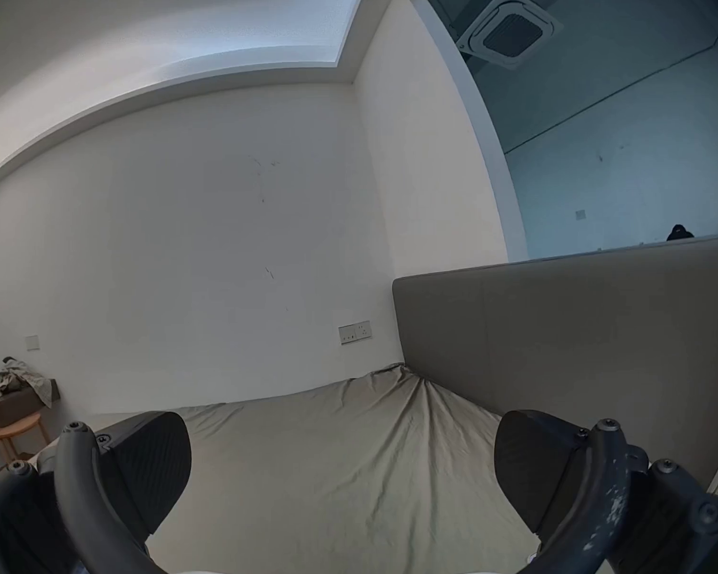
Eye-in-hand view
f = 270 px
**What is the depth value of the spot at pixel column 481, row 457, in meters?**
~0.601 m

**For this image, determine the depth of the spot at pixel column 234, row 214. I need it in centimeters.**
~129.0 cm

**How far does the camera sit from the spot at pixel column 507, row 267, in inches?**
~26.7 in

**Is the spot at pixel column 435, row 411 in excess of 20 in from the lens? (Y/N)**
Y

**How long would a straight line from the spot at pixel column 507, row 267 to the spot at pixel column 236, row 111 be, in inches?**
~64.5 in

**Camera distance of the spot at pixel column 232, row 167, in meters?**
~1.287 m

